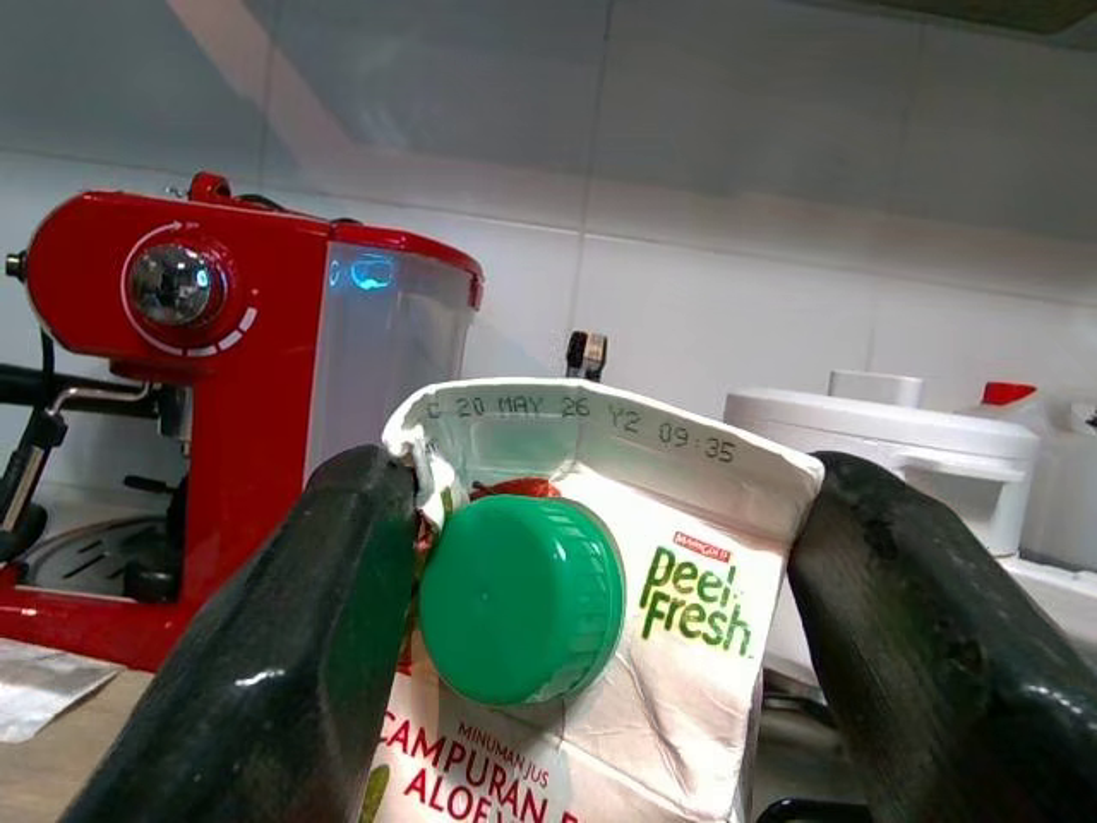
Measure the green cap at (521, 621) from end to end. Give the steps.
Real size ≈ 2.5 cm
Endpoints: (521, 498), (521, 703)
Size in the image = 703 − 498 = 205 px
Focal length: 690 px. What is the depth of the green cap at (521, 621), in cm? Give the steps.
Distance = focal length × real size ÷ size in the image = 690 × 2.5 ÷ 205 = 8.4 cm
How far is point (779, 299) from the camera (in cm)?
63.0
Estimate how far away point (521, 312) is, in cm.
61.9
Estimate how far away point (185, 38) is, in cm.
58.6
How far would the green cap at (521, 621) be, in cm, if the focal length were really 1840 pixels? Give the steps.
Distance = focal length × real size ÷ size in the image = 1840 × 2.5 ÷ 205 = 22.4 cm
